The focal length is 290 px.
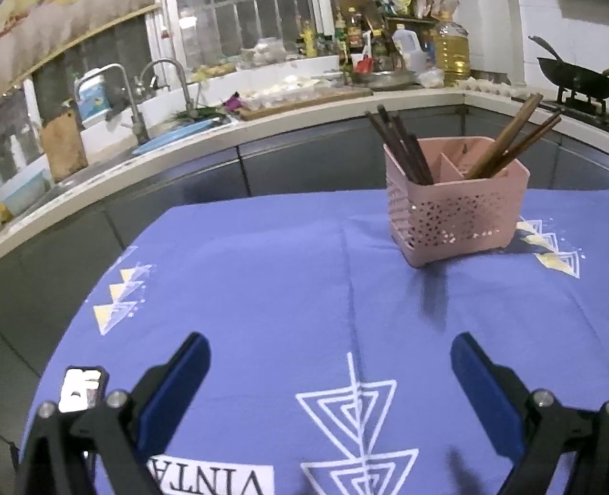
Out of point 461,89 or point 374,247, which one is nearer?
point 374,247

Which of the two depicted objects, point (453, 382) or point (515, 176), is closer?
point (453, 382)

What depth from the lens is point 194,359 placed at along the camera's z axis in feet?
0.31

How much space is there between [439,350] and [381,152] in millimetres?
699

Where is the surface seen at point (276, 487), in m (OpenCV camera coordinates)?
(-0.026, 0.175, 0.163)

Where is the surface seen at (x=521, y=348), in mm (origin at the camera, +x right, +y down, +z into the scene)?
(200, 93, 207)

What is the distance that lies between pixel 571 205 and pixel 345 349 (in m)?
0.50

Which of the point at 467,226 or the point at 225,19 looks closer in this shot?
the point at 467,226

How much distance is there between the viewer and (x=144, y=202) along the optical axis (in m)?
0.66

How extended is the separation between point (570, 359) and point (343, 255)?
0.944 ft

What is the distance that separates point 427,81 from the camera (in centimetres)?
91.8

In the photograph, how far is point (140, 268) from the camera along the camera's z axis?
0.41 m

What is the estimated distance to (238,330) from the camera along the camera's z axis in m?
0.29

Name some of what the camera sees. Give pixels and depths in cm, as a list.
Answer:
- blue cloth (468, 318): 25.0 cm

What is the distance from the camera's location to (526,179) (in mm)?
265

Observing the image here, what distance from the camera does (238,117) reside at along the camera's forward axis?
778mm

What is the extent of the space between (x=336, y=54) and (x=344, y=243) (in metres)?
1.13

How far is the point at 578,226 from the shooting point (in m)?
0.32
